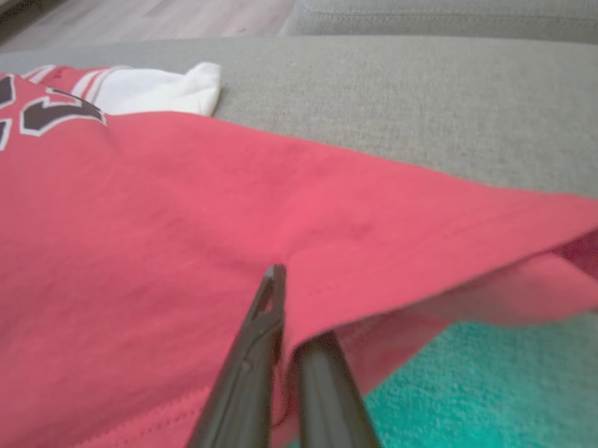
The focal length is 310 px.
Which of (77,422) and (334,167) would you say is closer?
(77,422)

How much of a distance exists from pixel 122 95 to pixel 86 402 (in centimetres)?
18.0

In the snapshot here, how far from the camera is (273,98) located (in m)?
0.18

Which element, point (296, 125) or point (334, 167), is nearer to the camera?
point (334, 167)

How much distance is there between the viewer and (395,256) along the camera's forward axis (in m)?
0.09

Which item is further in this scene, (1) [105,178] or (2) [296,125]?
(2) [296,125]

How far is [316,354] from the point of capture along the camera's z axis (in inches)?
2.56

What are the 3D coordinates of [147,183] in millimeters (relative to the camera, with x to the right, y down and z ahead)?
(-57, -15, 114)

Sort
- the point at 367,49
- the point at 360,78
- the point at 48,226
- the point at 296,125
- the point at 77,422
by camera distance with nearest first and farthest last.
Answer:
the point at 77,422
the point at 48,226
the point at 296,125
the point at 360,78
the point at 367,49

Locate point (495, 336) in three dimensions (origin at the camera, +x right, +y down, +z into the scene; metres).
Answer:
(0.057, 0.033, 0.088)

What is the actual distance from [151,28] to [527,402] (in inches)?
65.64

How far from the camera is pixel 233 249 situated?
103 mm

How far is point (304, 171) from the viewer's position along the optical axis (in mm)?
119

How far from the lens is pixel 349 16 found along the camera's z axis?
363 millimetres

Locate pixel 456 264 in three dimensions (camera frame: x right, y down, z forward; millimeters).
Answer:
(41, 11, 82)

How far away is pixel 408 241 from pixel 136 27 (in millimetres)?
1707

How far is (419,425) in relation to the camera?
7.7 cm

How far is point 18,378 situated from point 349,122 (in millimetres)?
161

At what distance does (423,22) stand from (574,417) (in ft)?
1.25

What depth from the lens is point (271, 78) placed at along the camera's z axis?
0.639 feet

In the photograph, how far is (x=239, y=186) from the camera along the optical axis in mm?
119

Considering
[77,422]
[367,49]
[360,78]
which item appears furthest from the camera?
[367,49]
